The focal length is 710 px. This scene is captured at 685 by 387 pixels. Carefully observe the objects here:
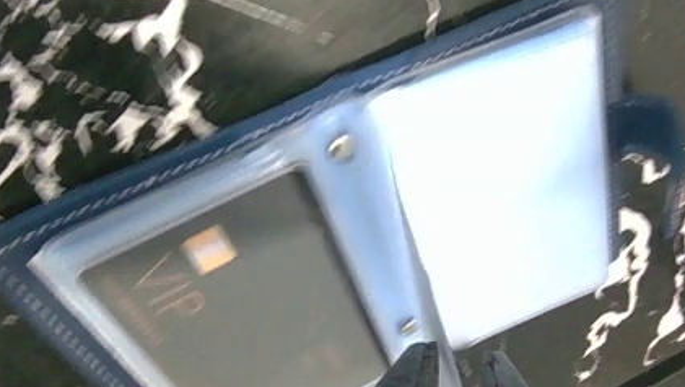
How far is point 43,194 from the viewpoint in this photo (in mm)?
159

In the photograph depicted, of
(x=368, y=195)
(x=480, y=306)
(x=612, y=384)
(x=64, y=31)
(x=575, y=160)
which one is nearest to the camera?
(x=64, y=31)

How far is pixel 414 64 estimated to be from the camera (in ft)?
0.557

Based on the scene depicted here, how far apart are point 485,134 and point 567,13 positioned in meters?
0.036

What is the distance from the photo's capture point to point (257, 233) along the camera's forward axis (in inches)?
6.82

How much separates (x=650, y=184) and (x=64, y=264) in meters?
0.178

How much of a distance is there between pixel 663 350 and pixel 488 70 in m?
0.197

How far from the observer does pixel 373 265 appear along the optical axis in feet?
0.622

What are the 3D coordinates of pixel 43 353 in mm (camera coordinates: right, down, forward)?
(-72, 39, 182)

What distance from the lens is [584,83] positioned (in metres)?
0.185

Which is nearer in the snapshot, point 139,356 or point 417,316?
point 139,356

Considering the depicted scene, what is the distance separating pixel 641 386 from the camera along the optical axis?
31.4 centimetres

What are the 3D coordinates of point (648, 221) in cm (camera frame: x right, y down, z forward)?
(11.0, 0.9, 24.0)

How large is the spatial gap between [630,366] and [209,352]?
202mm

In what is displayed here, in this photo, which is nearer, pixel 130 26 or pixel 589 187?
pixel 130 26

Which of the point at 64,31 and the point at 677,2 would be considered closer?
the point at 64,31

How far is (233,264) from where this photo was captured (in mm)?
176

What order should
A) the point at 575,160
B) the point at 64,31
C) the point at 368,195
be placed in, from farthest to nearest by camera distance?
the point at 575,160, the point at 368,195, the point at 64,31

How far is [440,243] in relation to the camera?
202 millimetres

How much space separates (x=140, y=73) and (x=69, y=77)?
0.013m

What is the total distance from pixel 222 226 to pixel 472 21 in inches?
2.99

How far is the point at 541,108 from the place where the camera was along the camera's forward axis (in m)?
0.185

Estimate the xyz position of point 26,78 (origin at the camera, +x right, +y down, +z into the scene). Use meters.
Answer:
(-0.057, -0.021, 0.145)
